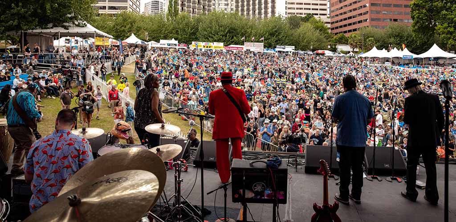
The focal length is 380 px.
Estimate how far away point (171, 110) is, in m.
4.254
